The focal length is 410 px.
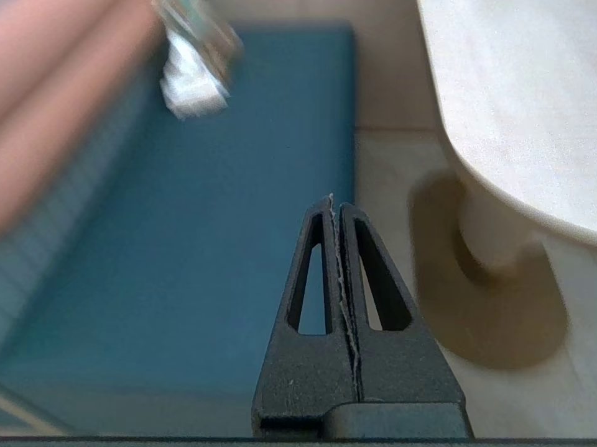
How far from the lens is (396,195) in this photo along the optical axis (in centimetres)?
139.9

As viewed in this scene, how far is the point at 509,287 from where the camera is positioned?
1143 mm

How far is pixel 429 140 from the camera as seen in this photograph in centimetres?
156.4

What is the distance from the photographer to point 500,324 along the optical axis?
1.074 meters

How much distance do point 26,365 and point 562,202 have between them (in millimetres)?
719

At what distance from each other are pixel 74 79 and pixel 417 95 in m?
1.252

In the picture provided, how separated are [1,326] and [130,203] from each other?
29.8 centimetres

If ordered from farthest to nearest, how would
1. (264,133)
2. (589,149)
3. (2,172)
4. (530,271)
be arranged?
(530,271) → (264,133) → (2,172) → (589,149)

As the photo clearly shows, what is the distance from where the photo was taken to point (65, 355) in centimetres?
59.4

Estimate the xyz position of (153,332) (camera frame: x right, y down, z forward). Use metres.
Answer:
(-0.220, 0.165, 0.609)

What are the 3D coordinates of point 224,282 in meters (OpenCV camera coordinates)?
(-0.121, 0.096, 0.659)

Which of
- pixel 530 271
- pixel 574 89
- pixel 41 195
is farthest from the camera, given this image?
pixel 530 271

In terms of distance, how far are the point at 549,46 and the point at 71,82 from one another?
73.0 centimetres

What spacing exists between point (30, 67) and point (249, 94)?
53.0 cm

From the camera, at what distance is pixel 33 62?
611 mm

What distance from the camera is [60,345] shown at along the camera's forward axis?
1.984 feet

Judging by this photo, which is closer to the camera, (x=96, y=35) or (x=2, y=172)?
(x=2, y=172)

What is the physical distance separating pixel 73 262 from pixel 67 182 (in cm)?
17.3

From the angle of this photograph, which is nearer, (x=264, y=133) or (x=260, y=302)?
(x=260, y=302)

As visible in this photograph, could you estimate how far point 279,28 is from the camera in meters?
1.313

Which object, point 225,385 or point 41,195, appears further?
point 41,195

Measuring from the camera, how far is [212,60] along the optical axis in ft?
3.536

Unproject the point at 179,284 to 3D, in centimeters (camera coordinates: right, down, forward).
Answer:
(-19.6, 9.9, 66.1)
